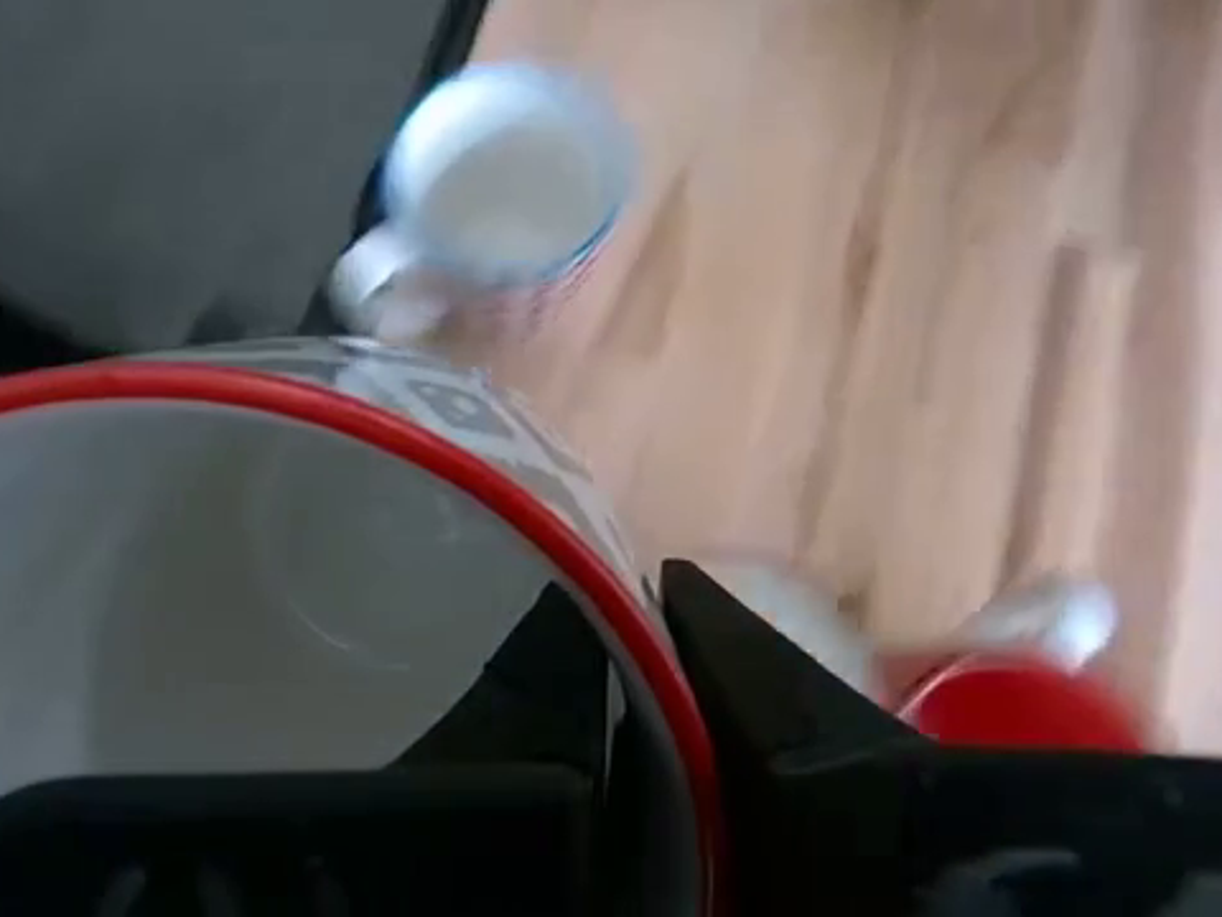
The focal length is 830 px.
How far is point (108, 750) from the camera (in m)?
0.127
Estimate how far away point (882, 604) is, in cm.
38.0
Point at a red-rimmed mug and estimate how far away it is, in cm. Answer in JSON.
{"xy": [179, 561], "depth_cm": 13.2}
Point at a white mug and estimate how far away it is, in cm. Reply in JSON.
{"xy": [507, 177], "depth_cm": 30.6}
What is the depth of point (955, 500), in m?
0.392
